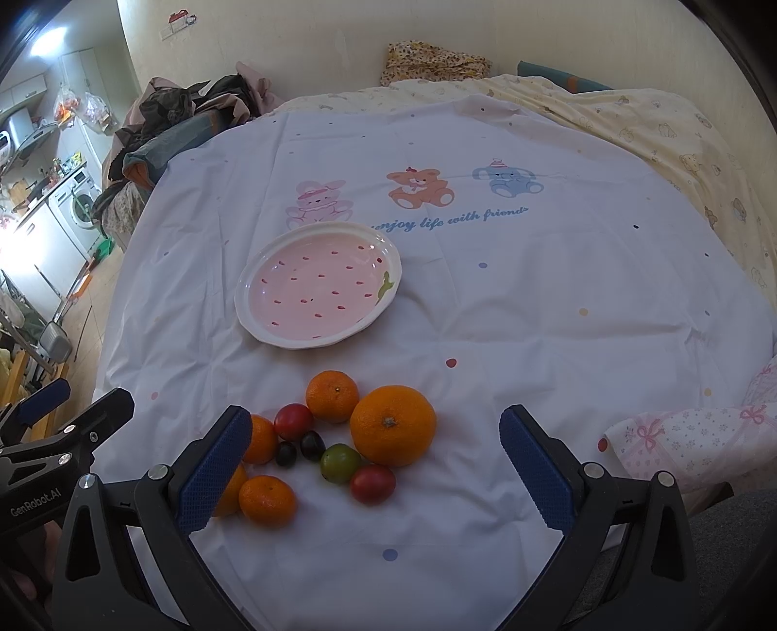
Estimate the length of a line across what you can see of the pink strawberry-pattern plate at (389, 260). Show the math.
Actual size ≈ 19.6 cm
Edge pixels: (234, 304), (401, 267)
Size in the image = √((401 - 234)² + (304 - 267)²) = 171 px
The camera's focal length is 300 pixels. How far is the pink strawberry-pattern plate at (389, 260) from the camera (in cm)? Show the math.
Depth = focal length × actual size / size in the image = 300 × 19.6 / 171 = 34.4 cm
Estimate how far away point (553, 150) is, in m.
0.517
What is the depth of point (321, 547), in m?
0.169
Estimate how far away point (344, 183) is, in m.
0.492
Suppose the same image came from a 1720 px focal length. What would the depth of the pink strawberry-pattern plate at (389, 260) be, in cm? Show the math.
Depth = focal length × actual size / size in the image = 1720 × 19.6 / 171 = 197.1 cm
